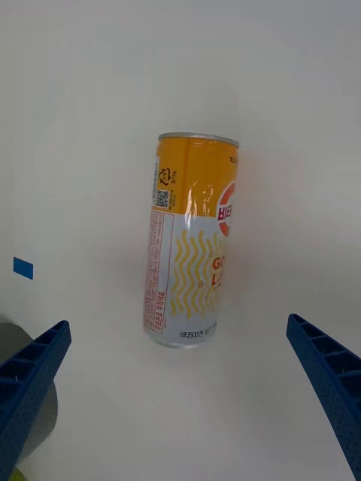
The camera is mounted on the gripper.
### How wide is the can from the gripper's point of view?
Roughly 4.7 cm.

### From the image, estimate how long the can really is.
Roughly 12.9 cm.

